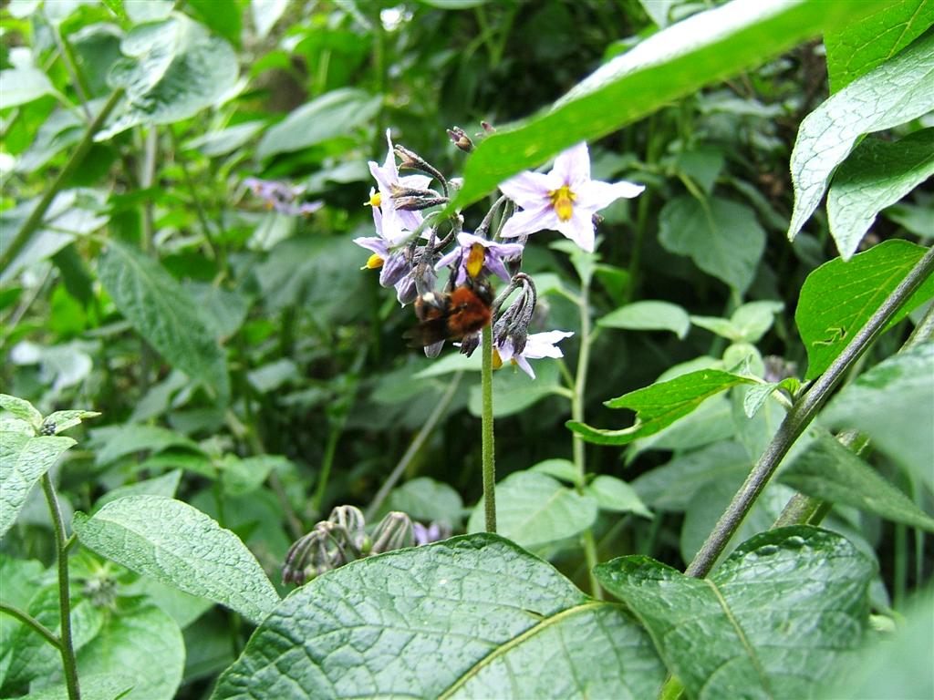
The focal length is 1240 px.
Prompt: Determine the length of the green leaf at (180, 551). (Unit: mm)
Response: 44 mm

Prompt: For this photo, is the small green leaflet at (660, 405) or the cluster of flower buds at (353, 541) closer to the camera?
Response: the small green leaflet

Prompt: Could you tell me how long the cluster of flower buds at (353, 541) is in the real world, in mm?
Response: 44 mm

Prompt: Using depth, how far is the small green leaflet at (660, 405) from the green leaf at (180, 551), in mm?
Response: 103 mm

